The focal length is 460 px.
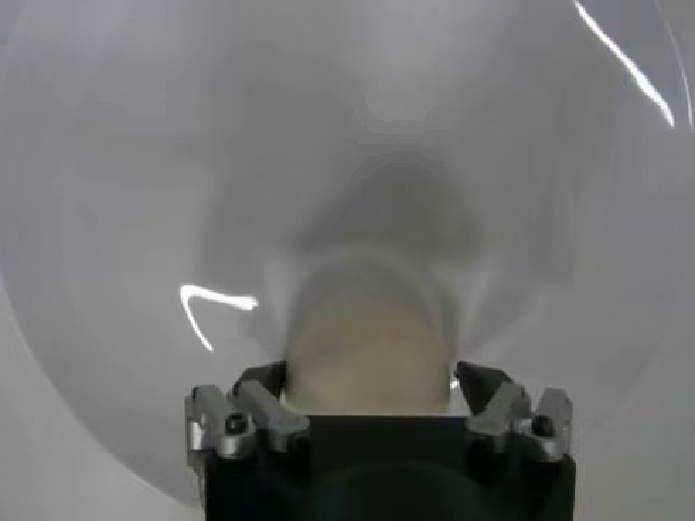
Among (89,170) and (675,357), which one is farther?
(675,357)

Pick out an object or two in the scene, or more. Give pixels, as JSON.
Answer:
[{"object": "bun", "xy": [365, 347]}]

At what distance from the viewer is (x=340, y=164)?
225mm

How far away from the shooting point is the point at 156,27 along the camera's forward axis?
0.670ft

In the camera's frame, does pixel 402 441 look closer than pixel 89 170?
Yes

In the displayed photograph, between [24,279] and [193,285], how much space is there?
0.072 metres

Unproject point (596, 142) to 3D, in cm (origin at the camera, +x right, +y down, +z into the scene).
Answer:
(12.1, -5.7, 22.2)

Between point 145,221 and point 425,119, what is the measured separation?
0.142 metres

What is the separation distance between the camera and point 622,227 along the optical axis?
230 millimetres

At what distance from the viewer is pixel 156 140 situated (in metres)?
0.215

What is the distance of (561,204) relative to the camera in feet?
0.755

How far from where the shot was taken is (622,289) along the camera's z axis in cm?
23.7

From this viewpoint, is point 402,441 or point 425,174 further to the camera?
point 425,174

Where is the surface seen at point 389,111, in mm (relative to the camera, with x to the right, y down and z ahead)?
(20, -71, 222)

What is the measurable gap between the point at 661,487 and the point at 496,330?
141mm

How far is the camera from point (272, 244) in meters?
0.228

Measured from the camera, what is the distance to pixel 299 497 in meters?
0.126

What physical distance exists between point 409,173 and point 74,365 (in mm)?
183
